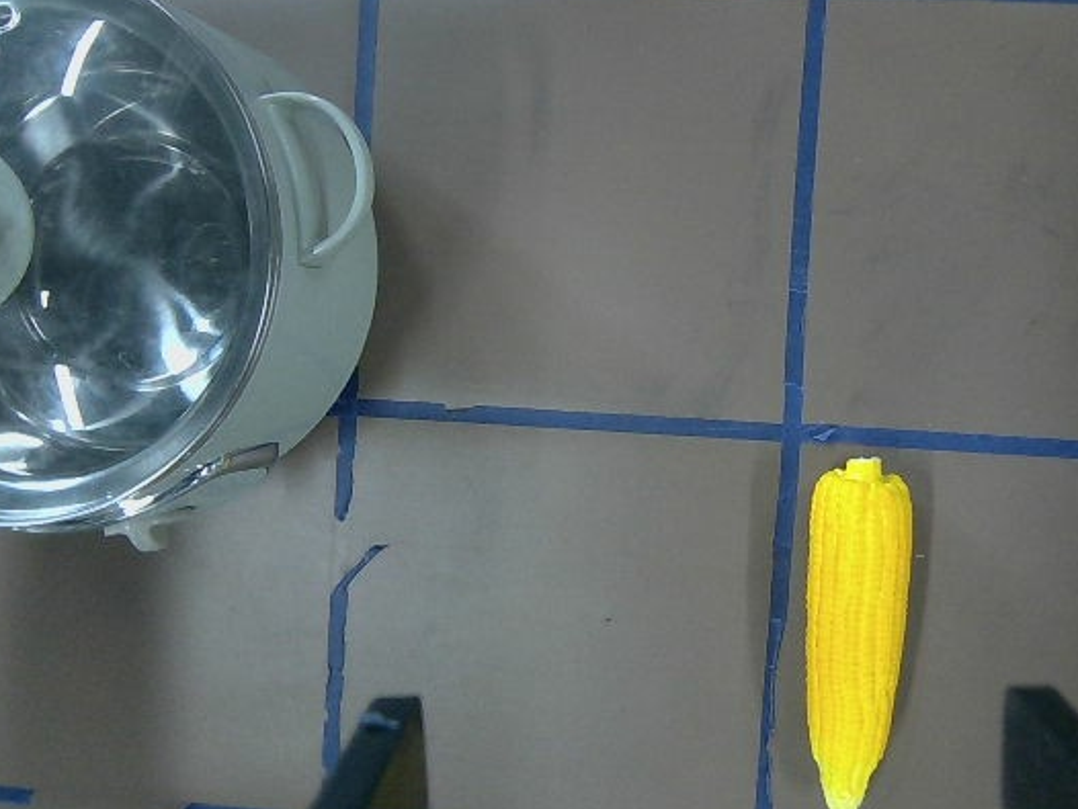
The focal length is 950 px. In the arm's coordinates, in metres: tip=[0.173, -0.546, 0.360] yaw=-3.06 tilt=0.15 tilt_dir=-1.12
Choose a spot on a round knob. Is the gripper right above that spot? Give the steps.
Round knob: pixel (3, 199)
Where the gripper would land: (705, 503)
Error right in the picture ≈ -0.263 m
Error up in the picture ≈ 0.137 m
Picture right, in the arm's axes = (cos(yaw), sin(yaw)) = (cos(-3.06), sin(-3.06)) = (-0.997, -0.082)
Picture up, in the arm's axes = (-sin(yaw), cos(yaw)) = (0.082, -0.997)
Move = error right * picture right + error up * picture up = -0.263 * (-0.997, -0.082) + 0.137 * (0.082, -0.997) = (0.273, -0.115) m
New position = tip + move = (0.173, -0.546) + (0.273, -0.115) = (0.446, -0.661) m
Length of the move = sqrt(0.273^2 + (-0.115)^2) = 0.296 m
Lined up (within 0.02 m)? 0.296 >= 0.02, so no
